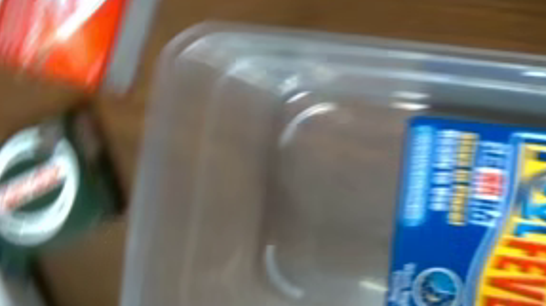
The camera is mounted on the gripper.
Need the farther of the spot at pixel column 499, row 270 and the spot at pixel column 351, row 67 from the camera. the spot at pixel column 351, row 67
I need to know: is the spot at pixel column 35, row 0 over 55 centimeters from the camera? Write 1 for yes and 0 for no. 0
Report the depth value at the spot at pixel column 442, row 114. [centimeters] 30 centimeters
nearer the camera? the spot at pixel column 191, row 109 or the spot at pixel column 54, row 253 the spot at pixel column 191, row 109
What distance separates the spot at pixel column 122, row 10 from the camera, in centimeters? 34 centimeters
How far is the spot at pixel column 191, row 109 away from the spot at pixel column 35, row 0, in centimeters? 15 centimeters
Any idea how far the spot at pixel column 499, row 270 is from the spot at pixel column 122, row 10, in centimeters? 23 centimeters
